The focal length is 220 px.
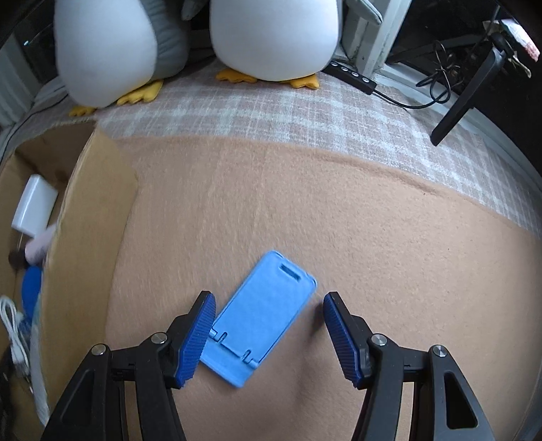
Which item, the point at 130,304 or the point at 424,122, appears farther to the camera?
the point at 424,122

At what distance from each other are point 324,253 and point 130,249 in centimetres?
12.8

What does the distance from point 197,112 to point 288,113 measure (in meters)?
0.08

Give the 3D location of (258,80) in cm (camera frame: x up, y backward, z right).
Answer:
(14.9, -19.8, -1.3)

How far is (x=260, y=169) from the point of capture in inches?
5.97

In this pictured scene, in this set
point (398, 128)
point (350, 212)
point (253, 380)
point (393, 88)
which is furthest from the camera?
point (393, 88)

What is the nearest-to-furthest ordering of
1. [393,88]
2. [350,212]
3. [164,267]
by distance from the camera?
[164,267] → [350,212] → [393,88]

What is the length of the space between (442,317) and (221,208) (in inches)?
7.24

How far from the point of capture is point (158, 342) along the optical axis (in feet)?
0.22

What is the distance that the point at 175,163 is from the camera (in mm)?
151

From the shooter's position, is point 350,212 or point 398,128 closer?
point 350,212

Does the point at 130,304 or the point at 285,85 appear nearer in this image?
the point at 130,304

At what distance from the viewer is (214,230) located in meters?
0.13

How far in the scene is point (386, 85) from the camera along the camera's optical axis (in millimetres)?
216

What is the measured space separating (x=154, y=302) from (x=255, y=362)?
7.0 centimetres

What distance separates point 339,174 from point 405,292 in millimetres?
97

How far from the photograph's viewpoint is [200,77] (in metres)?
0.20

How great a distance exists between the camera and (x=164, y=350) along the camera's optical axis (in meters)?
0.07

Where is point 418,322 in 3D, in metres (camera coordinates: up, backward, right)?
(-0.070, -0.117, 0.105)

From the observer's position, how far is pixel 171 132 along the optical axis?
16.5 centimetres

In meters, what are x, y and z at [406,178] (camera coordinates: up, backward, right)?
(0.038, -0.160, 0.115)

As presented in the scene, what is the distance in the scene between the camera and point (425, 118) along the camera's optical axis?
20.4 cm

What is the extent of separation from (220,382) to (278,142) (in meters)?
0.17
